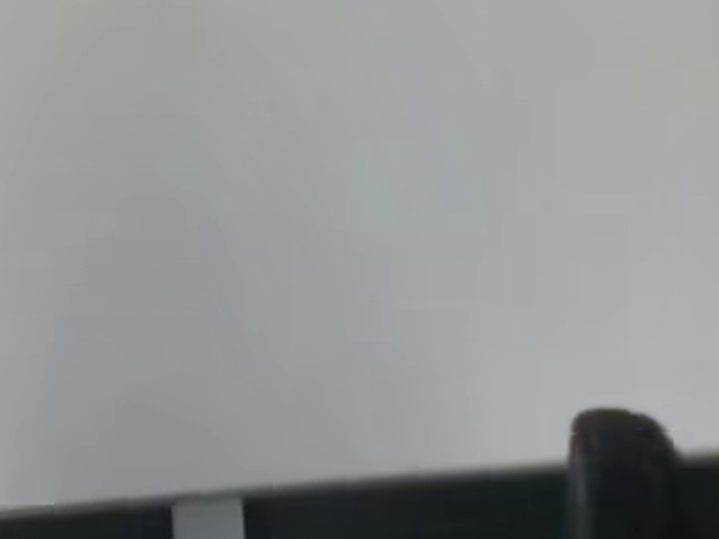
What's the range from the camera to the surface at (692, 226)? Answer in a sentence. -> The surface at (692, 226) sits about 19.5 in away.
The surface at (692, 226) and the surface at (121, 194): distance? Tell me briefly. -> About 8.1 in apart.
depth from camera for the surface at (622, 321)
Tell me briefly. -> About 19.1 in from the camera.
